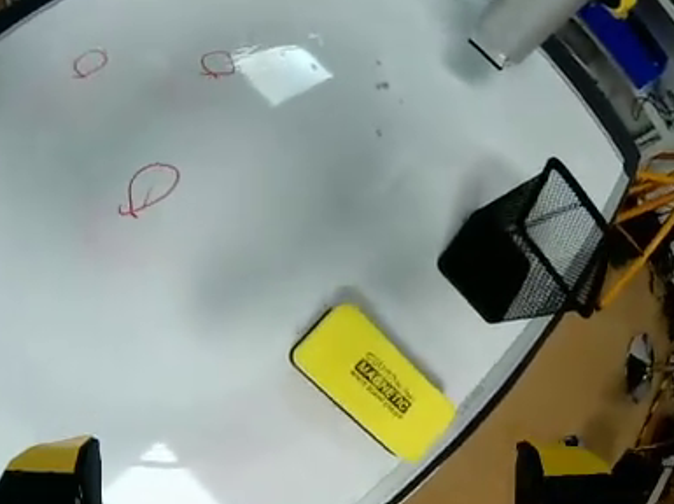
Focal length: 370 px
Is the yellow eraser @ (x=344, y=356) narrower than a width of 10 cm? yes
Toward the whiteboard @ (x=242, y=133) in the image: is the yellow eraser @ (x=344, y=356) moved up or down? up
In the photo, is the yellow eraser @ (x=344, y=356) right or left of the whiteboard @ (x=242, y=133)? right
